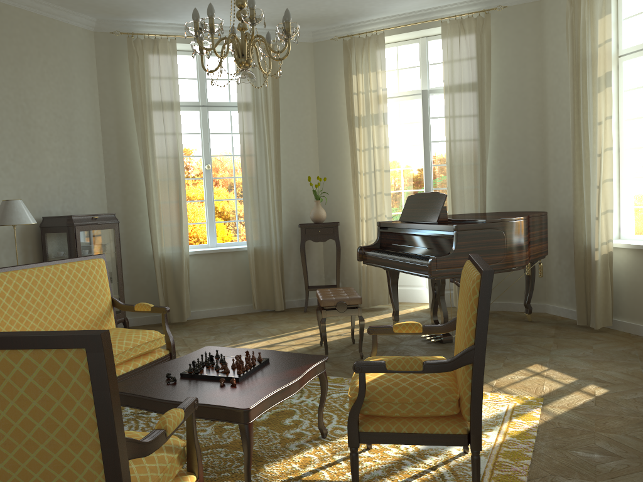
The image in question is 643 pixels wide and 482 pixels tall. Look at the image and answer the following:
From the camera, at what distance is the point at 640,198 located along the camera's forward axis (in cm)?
549

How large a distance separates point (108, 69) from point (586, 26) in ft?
17.0

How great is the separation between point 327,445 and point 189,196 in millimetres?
4730

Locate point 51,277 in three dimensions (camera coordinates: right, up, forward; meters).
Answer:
(-1.80, -0.24, 3.71)

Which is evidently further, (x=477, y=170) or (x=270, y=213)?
(x=270, y=213)

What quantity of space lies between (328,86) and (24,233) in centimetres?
402

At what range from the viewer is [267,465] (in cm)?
298

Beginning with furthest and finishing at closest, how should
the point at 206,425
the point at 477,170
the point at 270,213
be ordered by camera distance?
the point at 270,213
the point at 477,170
the point at 206,425

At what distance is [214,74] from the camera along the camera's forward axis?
23.8 feet

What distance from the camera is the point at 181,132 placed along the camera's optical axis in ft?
21.9

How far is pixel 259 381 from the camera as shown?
9.44 feet

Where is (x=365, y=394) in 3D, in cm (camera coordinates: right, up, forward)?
(19, -67, 242)

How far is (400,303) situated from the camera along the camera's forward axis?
7.37 metres

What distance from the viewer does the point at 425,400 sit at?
2426 mm

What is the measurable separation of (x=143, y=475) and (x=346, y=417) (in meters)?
1.96

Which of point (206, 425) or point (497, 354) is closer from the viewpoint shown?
point (206, 425)

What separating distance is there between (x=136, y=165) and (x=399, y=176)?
331 cm

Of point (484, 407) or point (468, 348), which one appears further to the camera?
point (484, 407)

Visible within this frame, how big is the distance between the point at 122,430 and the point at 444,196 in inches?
153

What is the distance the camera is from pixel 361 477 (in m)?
2.81

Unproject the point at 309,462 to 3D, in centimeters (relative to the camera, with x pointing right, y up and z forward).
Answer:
(-7, -119, 299)

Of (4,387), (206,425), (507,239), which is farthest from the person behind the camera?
(507,239)

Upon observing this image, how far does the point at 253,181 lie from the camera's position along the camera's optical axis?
7.03 meters
